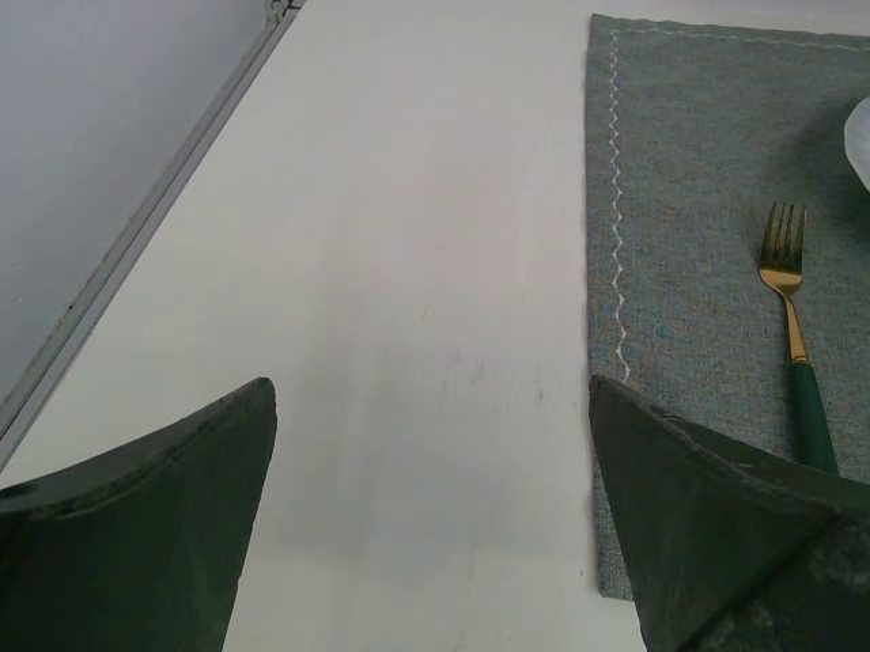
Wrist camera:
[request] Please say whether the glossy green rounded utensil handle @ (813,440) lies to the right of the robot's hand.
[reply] Yep
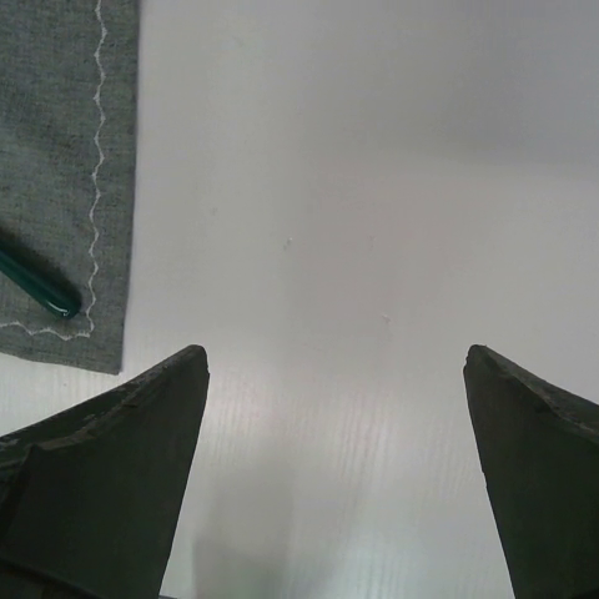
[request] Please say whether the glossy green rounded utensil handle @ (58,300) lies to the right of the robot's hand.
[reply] Nope
